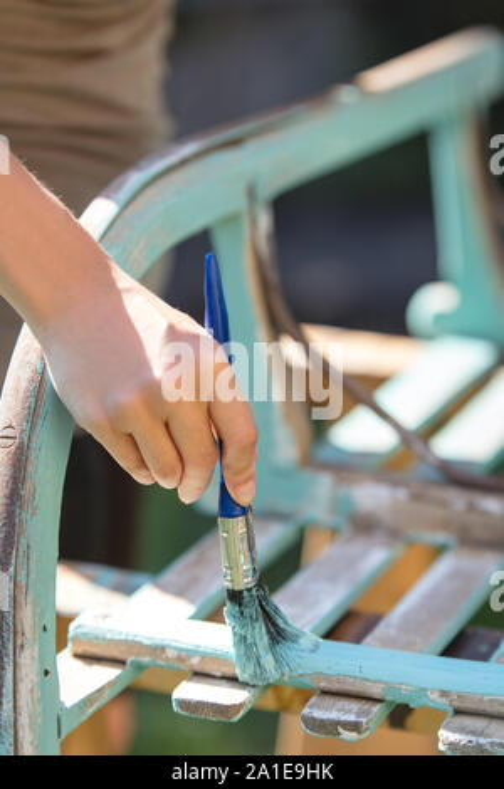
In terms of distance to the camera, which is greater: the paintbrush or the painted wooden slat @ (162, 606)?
the painted wooden slat
